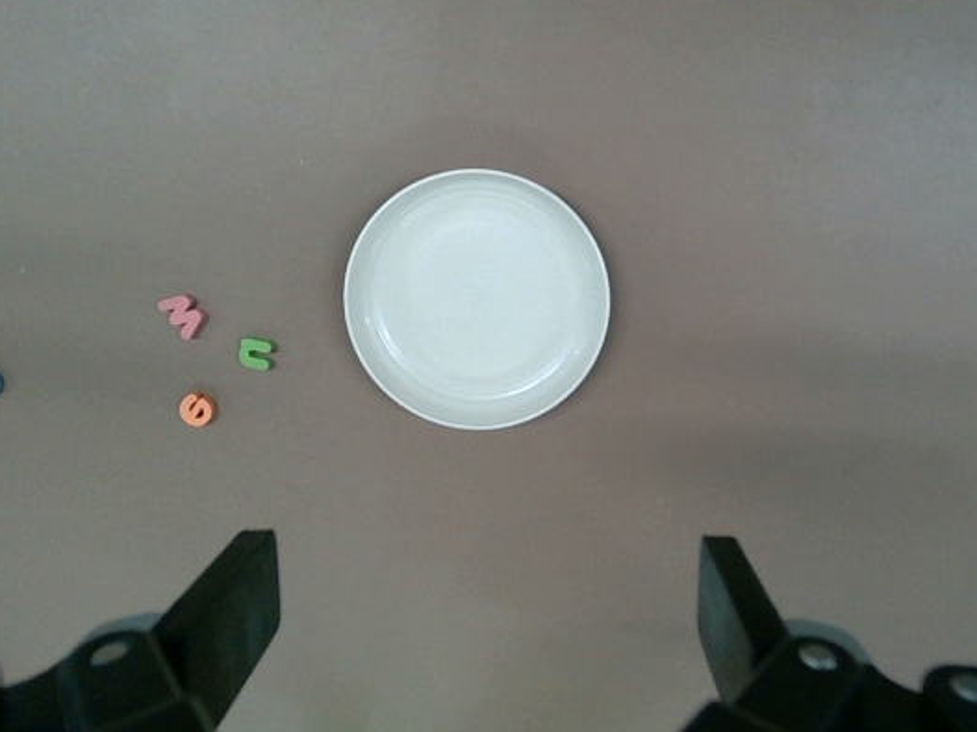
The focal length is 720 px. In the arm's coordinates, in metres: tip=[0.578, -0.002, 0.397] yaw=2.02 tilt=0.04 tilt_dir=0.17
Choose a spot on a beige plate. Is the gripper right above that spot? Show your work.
Beige plate: at (477, 301)
Spot straight below the gripper: (528, 289)
Offset right in the picture ~ -0.040 m
Offset up in the picture ~ -0.009 m
Picture right, in the arm's axes = (cos(yaw), sin(yaw)) = (cos(2.02), sin(2.02)) = (-0.434, 0.901)
Picture up, in the arm's axes = (-sin(yaw), cos(yaw)) = (-0.901, -0.434)
Move = offset right * picture right + offset up * picture up = -0.040 * (-0.434, 0.901) + (-0.009) * (-0.901, -0.434) = (0.025, -0.032) m
New position = tip + move = (0.578, -0.002) + (0.025, -0.032) = (0.603, -0.034) m
Distance to move = sqrt(0.025**2 + (-0.032)**2) = 0.041 m
Lined up (within 0.02 m)? 0.041 >= 0.02, so no
